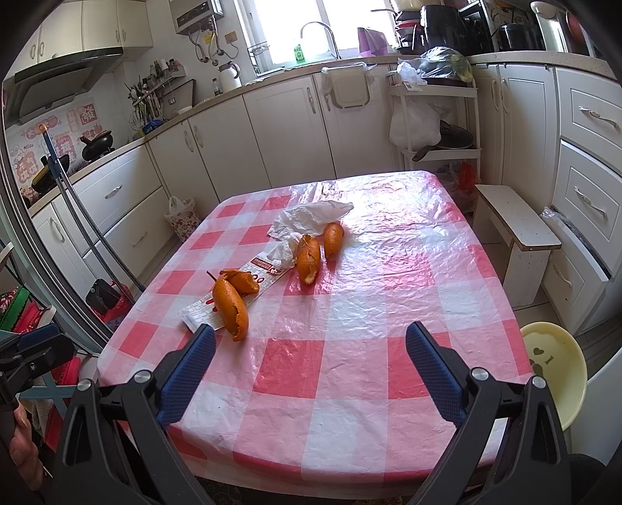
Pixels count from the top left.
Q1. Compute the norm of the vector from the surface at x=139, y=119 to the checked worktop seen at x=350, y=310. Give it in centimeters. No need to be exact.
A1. That's roughly 218 cm.

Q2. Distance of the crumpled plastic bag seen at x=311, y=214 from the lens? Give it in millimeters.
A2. It's 355 mm away.

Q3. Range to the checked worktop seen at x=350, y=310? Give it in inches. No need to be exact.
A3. Roughly 9 in.

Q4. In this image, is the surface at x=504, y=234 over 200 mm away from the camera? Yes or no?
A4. yes

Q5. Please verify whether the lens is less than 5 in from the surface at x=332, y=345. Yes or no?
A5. no

